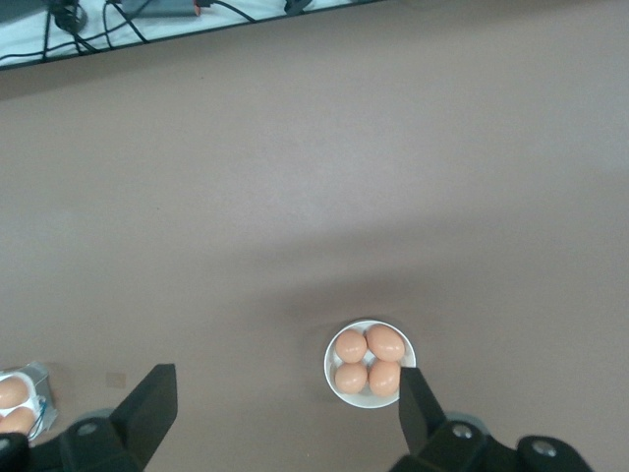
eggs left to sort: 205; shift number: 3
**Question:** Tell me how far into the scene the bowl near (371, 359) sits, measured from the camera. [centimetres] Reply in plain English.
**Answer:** Estimated at 52.2 cm.

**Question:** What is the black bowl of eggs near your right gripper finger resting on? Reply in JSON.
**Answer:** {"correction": "the bowl is white, not black", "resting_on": "a plain beige-grey surface"}

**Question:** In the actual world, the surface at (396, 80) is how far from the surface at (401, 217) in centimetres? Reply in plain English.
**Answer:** Approximately 18.4 cm.

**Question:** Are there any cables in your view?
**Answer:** Yes, black ones.

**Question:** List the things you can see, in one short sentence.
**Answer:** I can see brown eggs in a white bowl, more eggs in a container at the left edge, black cables, a grey device and my black gripper fingers.

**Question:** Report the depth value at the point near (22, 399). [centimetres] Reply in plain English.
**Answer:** It's about 51.9 cm away.

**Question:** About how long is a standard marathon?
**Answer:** About 42.2 kilometres

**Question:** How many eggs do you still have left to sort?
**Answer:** 205 eggs

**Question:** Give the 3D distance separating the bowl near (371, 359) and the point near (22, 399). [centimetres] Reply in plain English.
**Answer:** They're about 48.3 cm apart.

